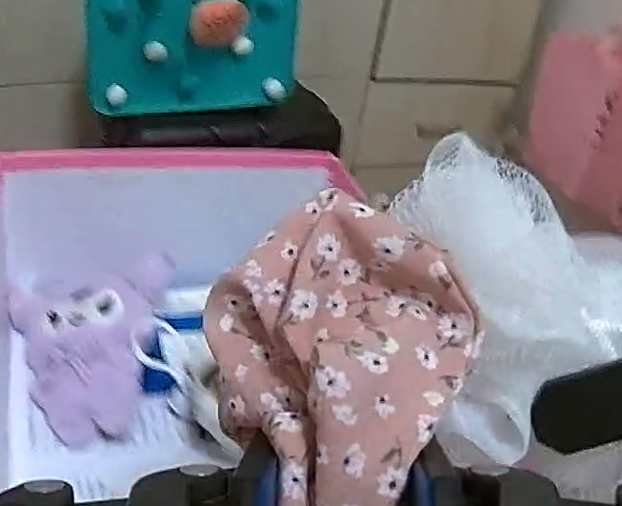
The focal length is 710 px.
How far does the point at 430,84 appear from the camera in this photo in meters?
1.341

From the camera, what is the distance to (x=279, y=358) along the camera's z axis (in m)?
0.141

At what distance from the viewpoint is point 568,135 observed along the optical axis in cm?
116.2

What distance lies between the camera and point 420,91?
1.342 m

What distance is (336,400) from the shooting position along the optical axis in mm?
126

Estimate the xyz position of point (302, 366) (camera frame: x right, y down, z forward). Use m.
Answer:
(-0.002, 0.022, 0.135)

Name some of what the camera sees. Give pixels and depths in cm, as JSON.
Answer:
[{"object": "pink floral cloth", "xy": [338, 340], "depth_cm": 13.4}, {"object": "pink storage box", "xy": [158, 159], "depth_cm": 39.9}, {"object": "teal felt bag", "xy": [191, 30], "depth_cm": 89.4}, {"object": "purple plush", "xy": [75, 340], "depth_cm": 36.2}]

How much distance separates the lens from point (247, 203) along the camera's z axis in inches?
16.90

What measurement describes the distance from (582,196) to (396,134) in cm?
40.4

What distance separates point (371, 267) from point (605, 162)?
3.471 ft

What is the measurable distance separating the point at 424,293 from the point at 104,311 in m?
0.270

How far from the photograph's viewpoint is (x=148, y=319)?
37.5 centimetres

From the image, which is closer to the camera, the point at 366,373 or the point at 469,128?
the point at 366,373

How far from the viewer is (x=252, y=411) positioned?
137mm

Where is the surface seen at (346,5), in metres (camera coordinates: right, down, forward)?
(0.059, -0.429, 1.180)

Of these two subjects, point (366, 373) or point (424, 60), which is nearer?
point (366, 373)

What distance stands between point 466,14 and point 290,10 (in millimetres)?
470

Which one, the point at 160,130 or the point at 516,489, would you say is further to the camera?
the point at 160,130
